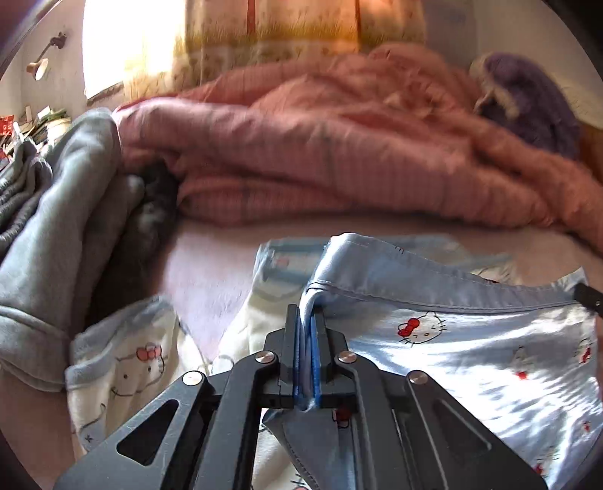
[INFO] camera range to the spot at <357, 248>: 130 millimeters
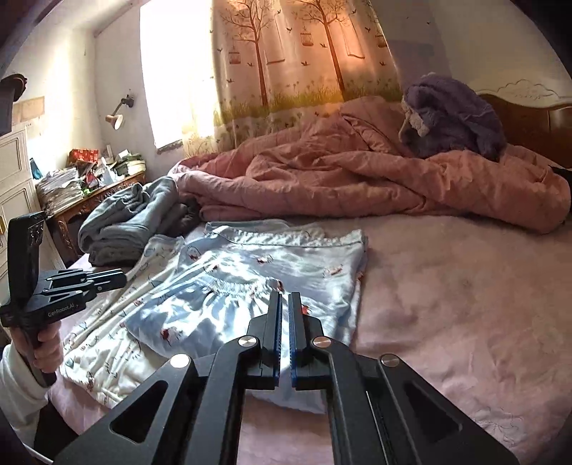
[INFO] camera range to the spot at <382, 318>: 210 millimeters
